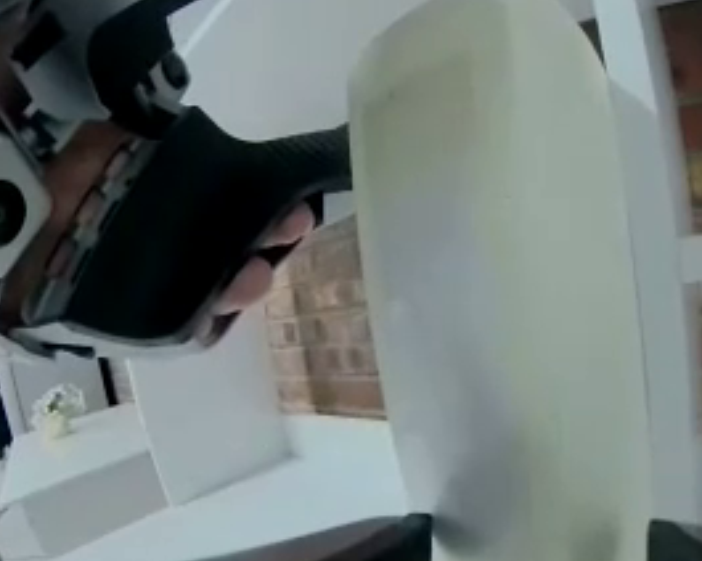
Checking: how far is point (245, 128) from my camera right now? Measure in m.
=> 0.563 meters
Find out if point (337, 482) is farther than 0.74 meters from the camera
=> no
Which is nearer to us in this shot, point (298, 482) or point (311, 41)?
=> point (311, 41)
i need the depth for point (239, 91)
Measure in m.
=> 0.463 meters
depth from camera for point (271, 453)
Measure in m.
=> 0.727 meters
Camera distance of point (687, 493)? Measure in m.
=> 0.092 meters
